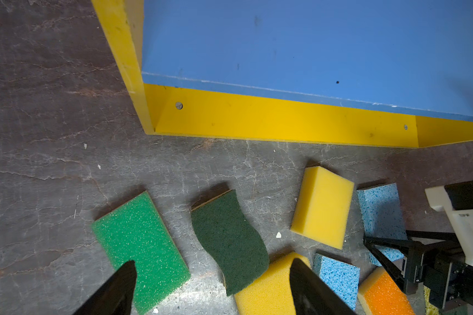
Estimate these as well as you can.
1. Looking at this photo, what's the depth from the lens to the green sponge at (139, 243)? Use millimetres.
217 mm
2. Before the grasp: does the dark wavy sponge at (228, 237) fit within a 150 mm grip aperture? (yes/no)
yes
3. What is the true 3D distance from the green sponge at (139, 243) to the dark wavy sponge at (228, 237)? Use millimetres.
107 mm
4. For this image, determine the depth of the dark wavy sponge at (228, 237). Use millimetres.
237 mm
